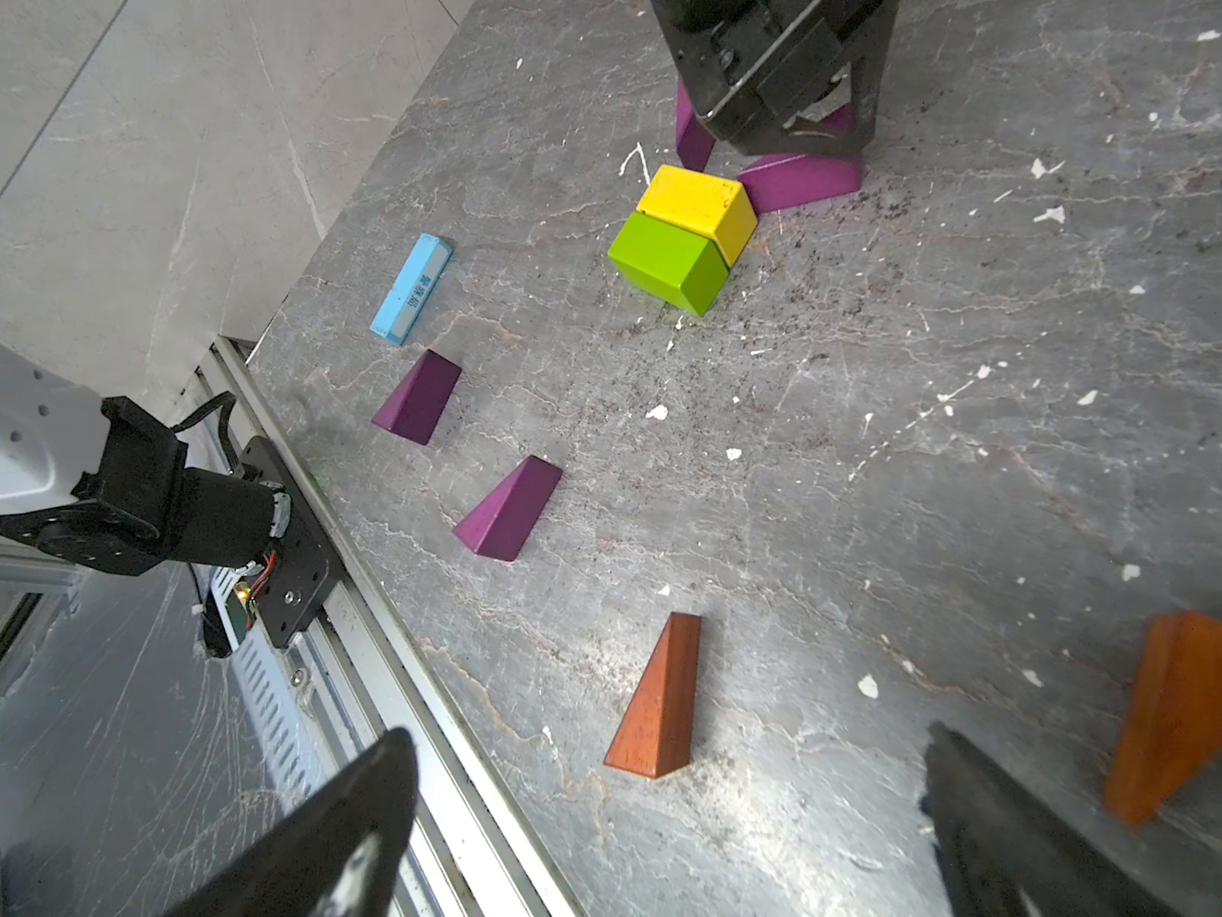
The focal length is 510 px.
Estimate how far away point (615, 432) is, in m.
0.293
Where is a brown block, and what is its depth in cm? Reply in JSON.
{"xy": [1213, 670], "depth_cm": 14.0}
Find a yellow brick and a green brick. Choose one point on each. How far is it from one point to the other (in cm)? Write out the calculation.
Yellow brick: at (699, 202), depth ~ 27.4 cm
Green brick: at (669, 259), depth ~ 27.3 cm
Offset across the image ~ 3.3 cm
Depth offset = 27.4 - 27.3 = 0.1 cm
Straight-line distance = sqrt(offset across the image**2 + depth offset**2) = sqrt(3.3**2 + 0.1**2) = 3.3 cm
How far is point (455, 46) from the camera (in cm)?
52.8
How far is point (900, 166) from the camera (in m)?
0.263
